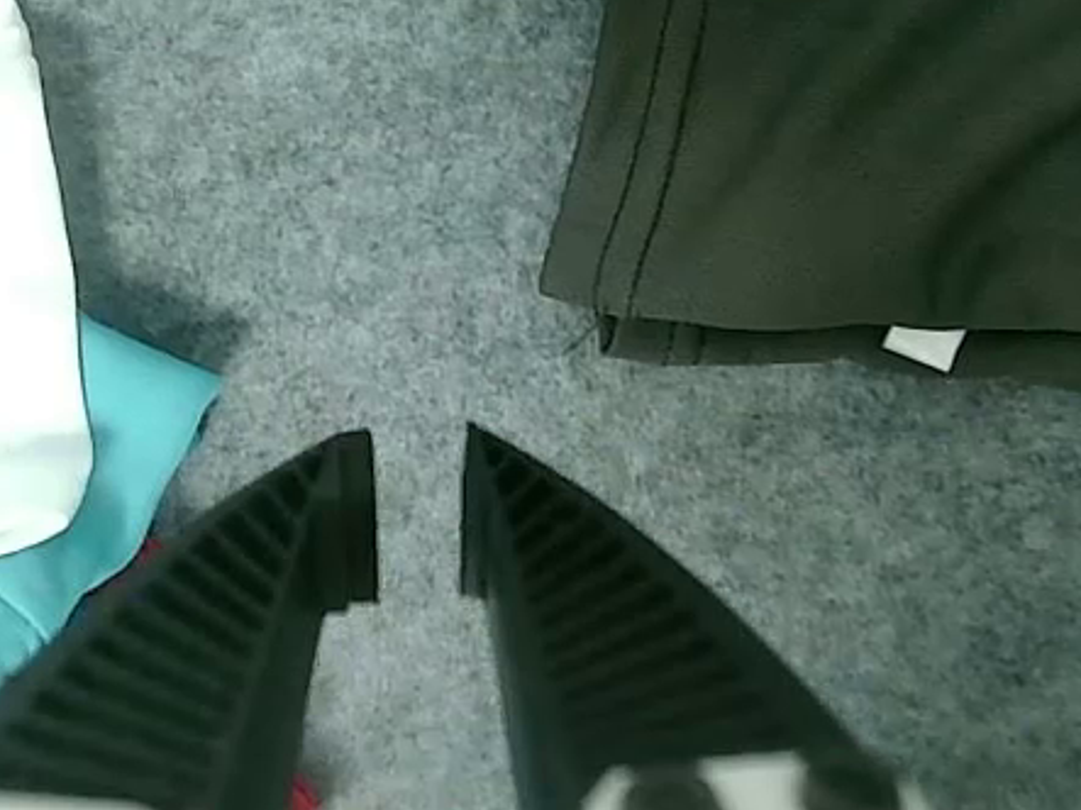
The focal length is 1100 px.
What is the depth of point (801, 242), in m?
0.21
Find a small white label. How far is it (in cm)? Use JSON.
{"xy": [930, 347], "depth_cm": 21.4}
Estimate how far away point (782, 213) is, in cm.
21.4
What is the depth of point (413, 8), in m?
0.22
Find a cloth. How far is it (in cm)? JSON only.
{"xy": [908, 81], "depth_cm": 21.0}
